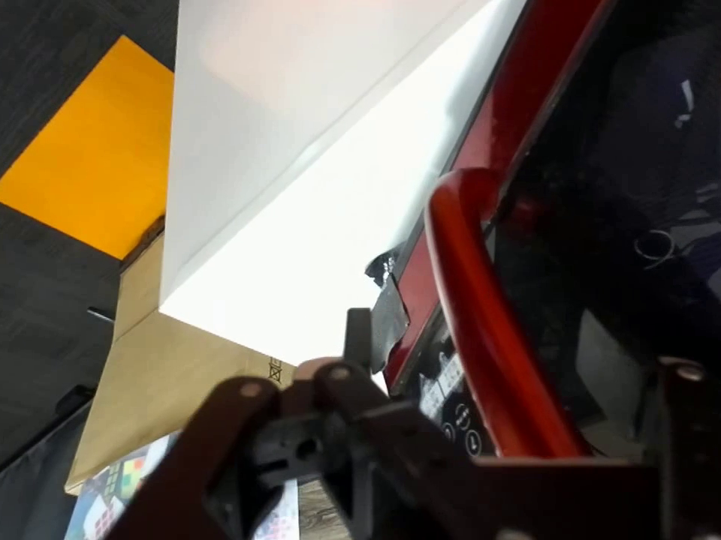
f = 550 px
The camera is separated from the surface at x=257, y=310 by 0.350 metres.
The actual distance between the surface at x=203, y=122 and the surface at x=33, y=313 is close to 1.591 metres.
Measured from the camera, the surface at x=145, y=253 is 1.537 metres away.
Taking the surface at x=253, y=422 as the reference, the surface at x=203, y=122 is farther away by 0.317 metres.
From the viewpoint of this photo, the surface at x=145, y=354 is 1.204 metres away.
